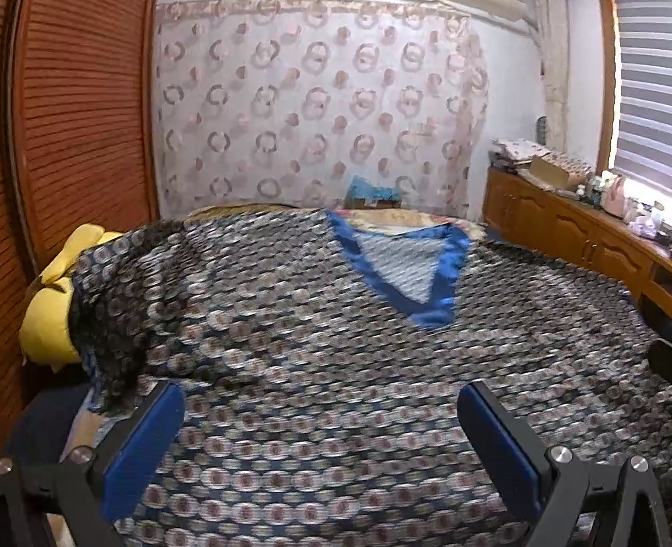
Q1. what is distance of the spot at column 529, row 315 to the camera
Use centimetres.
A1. 35.3 centimetres.

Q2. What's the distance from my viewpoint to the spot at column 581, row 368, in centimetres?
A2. 26.5 centimetres.

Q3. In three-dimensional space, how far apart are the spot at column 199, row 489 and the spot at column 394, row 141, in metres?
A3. 2.191 metres.

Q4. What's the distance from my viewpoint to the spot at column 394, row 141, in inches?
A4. 80.4 inches.

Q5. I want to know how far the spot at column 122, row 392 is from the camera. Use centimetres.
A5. 21.6 centimetres.

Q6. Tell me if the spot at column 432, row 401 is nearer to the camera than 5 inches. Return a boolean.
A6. False

